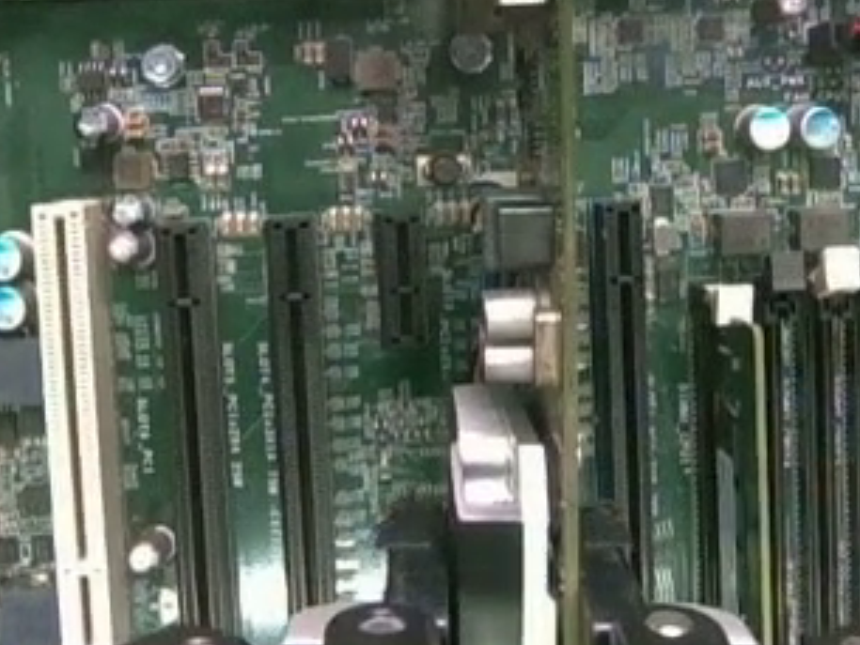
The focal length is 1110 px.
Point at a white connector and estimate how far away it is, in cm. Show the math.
Position in the image: (69, 226)
Opposite edges: (45, 436), (119, 431)
Size in the image = √((119 - 45)² + (436 - 431)²) = 74 px
True size ≈ 1.3 cm
Distance from the camera = focal length · true size / size in the image = 1110 · 1.3 / 74 = 19.5 cm
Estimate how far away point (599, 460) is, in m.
0.216
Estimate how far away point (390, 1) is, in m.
0.213
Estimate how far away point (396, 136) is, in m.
0.214
